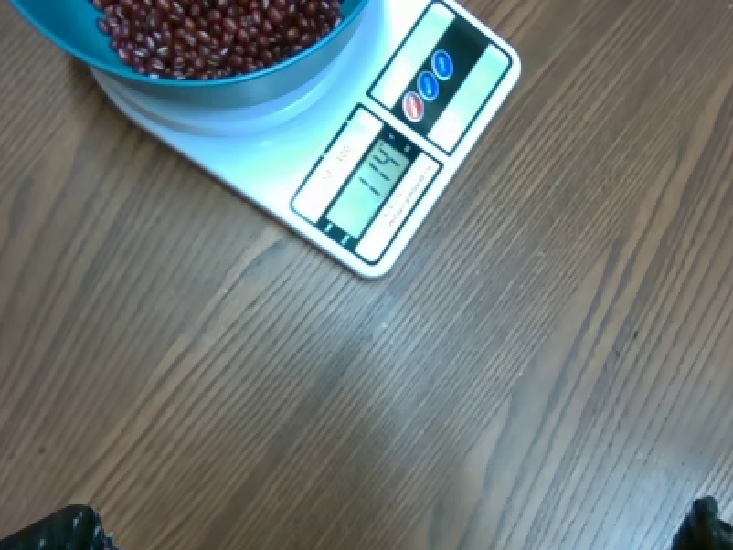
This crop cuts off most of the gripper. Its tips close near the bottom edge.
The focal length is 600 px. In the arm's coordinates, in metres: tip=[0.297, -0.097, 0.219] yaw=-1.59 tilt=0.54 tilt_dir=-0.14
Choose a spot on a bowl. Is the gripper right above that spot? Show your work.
Bowl: pixel (205, 90)
Going straight down, the gripper lands at: (365, 425)
Gap right in the image ≈ -0.067 m
Gap up in the image ≈ 0.138 m
Image right, in the arm's axes = (cos(yaw), sin(yaw)) = (cos(-1.59), sin(-1.59)) = (-0.019, -1.000)
Image up, in the arm's axes = (-sin(yaw), cos(yaw)) = (1.000, -0.019)
Move = gap right × image right + gap up × image up = -0.067 × (-0.019, -1.000) + 0.138 × (1.000, -0.019) = (0.139, 0.064) m
Goal = tip + move = (0.297, -0.097) + (0.139, 0.064) = (0.436, -0.033) m
Distance to move = √(0.139² + 0.064²) = 0.153 m
Lined up (within 0.02 m)? 0.153 ≥ 0.02, so no
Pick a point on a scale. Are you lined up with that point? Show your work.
Scale: pixel (386, 174)
Going straight down, the gripper lands at: (365, 425)
Gap right in the image ≈ 0.008 m
Gap up in the image ≈ 0.133 m
Image right, in the arm's axes = (cos(yaw), sin(yaw)) = (cos(-1.59), sin(-1.59)) = (-0.019, -1.000)
Image up, in the arm's axes = (-sin(yaw), cos(yaw)) = (1.000, -0.019)
Move = gap right × image right + gap up × image up = 0.008 × (-0.019, -1.000) + 0.133 × (1.000, -0.019) = (0.133, -0.011) m
Goal = tip + move = (0.297, -0.097) + (0.133, -0.011) = (0.430, -0.108) m
Distance to move = √(0.133² + (-0.011)²) = 0.133 m
Lined up (within 0.02 m)? 0.133 ≥ 0.02, so no
